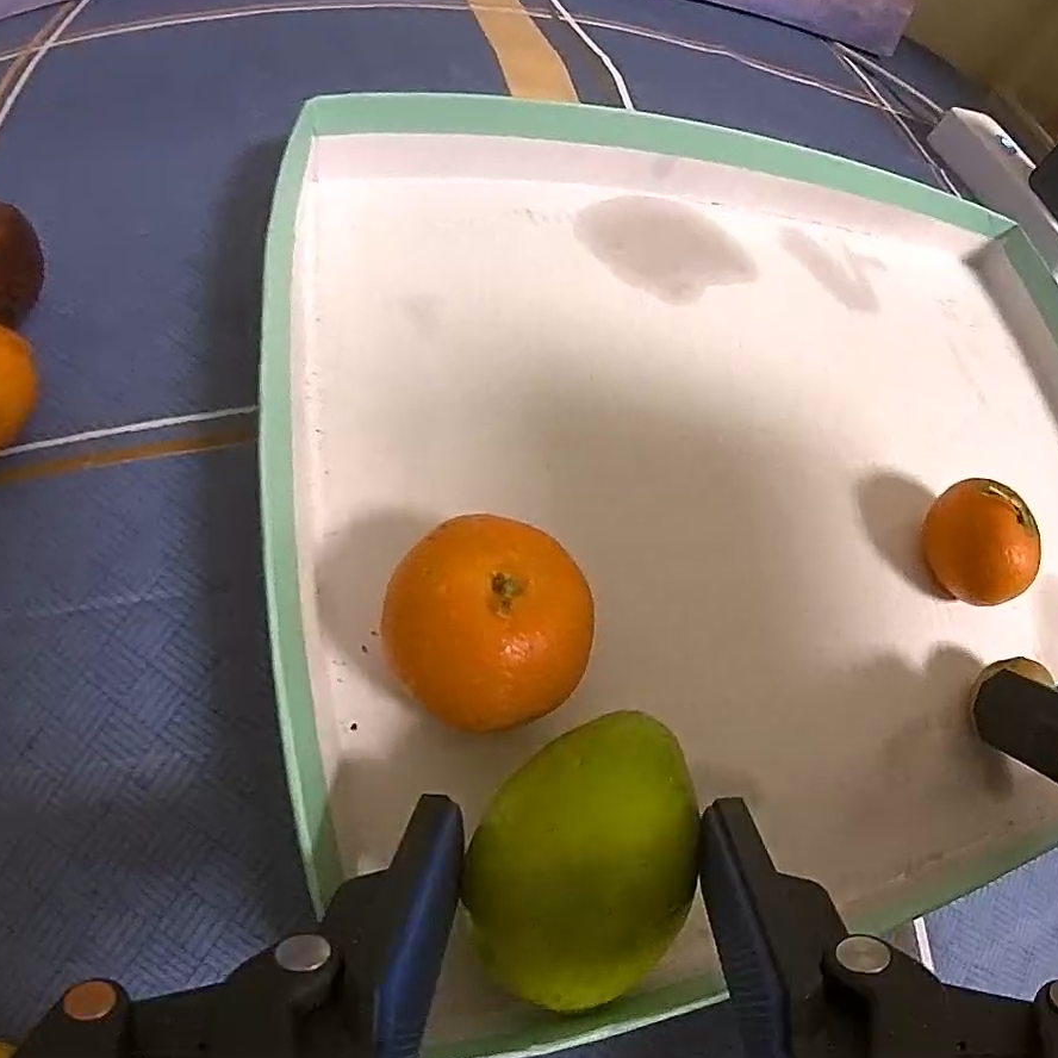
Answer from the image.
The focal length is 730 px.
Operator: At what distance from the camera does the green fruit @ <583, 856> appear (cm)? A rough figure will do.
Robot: 11 centimetres.
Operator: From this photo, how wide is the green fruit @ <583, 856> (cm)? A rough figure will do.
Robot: 4 centimetres.
